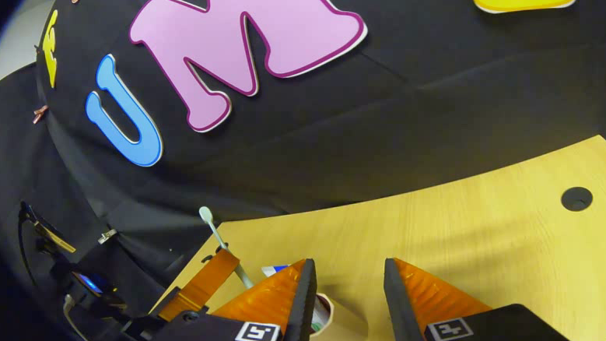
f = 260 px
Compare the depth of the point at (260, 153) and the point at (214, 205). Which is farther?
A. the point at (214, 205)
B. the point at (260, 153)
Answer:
A
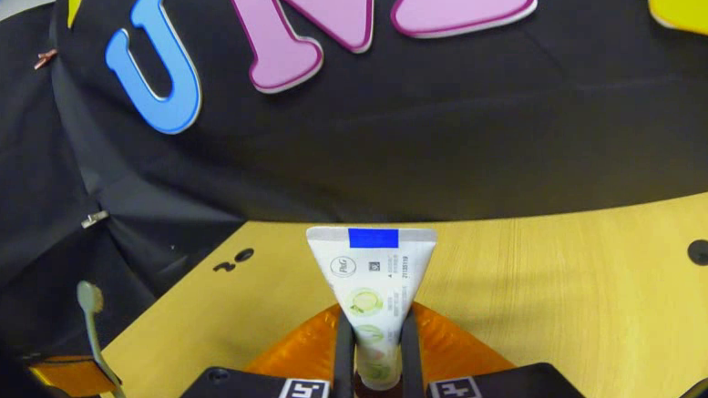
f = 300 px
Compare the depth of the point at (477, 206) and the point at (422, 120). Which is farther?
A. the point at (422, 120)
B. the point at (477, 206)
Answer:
B
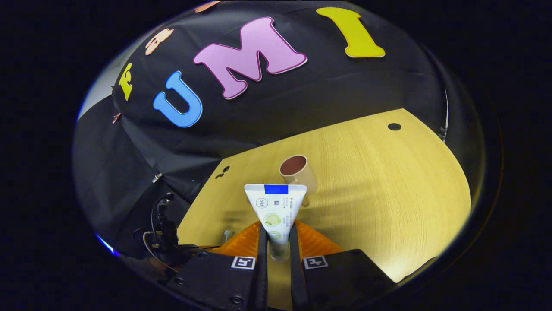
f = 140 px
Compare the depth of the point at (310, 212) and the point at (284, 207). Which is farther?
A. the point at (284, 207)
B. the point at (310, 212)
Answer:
B
